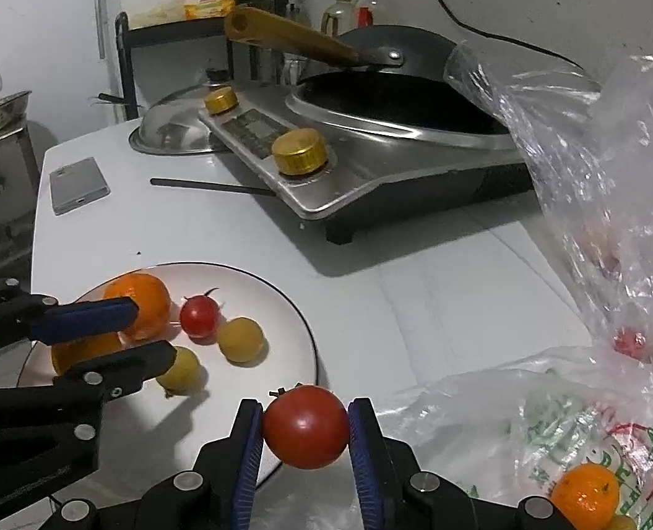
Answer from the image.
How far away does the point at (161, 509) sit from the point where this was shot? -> Around 6.1cm.
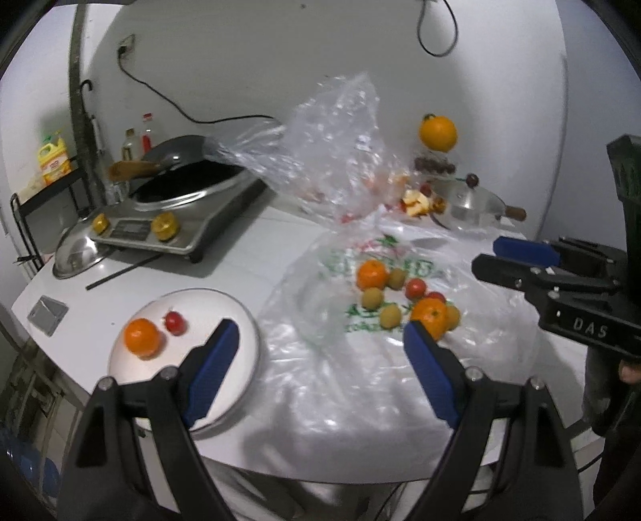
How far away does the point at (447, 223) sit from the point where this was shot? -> Around 41.7cm.
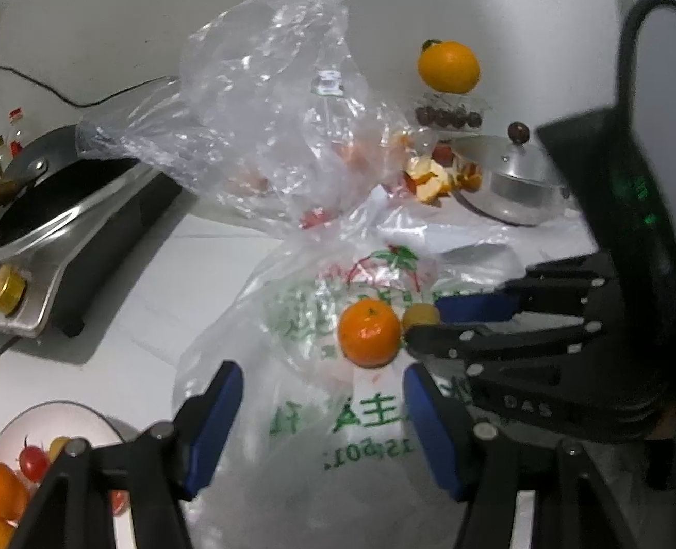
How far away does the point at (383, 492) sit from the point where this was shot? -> Around 13.2cm.
